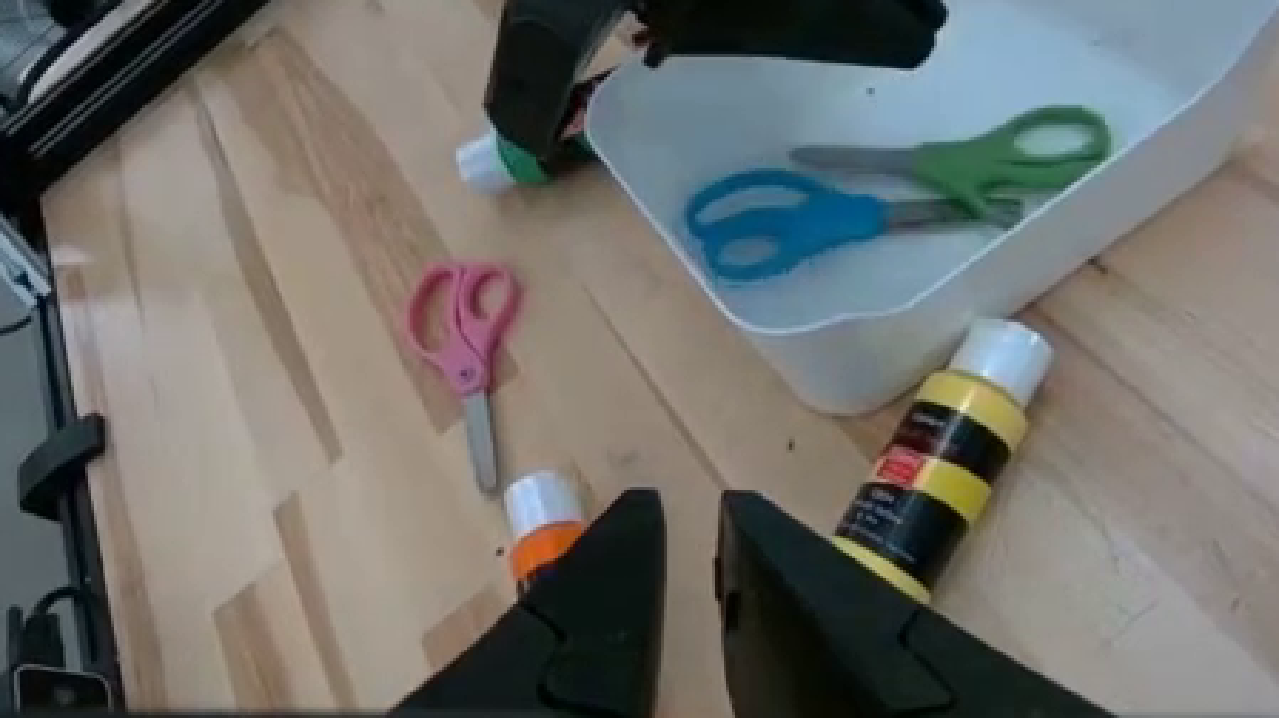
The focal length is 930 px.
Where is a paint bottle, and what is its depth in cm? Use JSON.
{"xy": [918, 505], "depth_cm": 27.3}
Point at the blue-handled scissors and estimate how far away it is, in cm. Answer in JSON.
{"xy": [759, 240], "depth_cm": 37.0}
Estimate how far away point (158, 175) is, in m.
0.60
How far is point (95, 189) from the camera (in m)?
0.63
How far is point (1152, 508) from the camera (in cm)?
27.6
